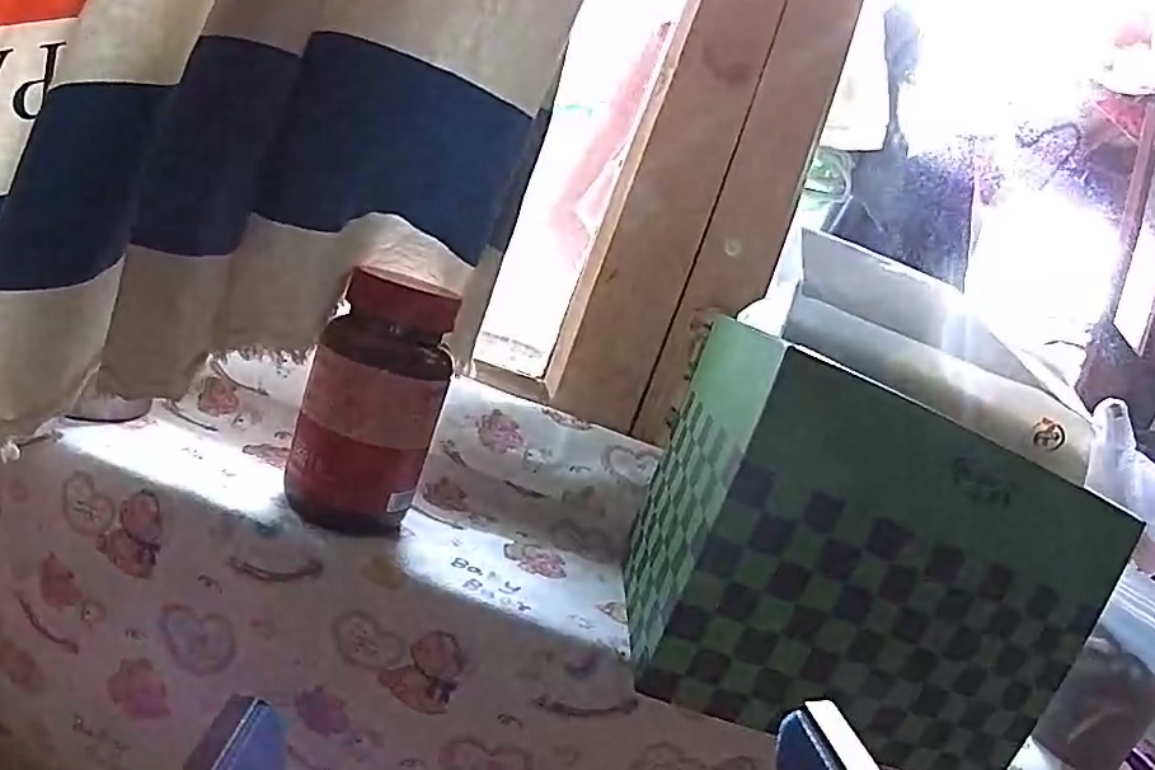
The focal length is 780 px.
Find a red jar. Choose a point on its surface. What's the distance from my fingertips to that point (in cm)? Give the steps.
Where the fingertips would meet: pixel (523, 704), depth ≈ 13.1 cm
Red jar: pixel (376, 389), depth ≈ 29.5 cm
Forward = object depth - fingertip depth = 29.5 - 13.1 = 16.4 cm
Right of the fingertips ≈ -5.7 cm
Down from the fingertips ≈ -7.8 cm
Straight-line distance = sqrt(forward^2 + right^2 + down^2) = sqrt(16.4^2 + (-5.7)^2 + (-7.8)^2) = 19.0 cm
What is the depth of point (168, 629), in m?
0.303
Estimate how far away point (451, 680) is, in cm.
30.1
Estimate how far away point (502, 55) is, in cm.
23.6
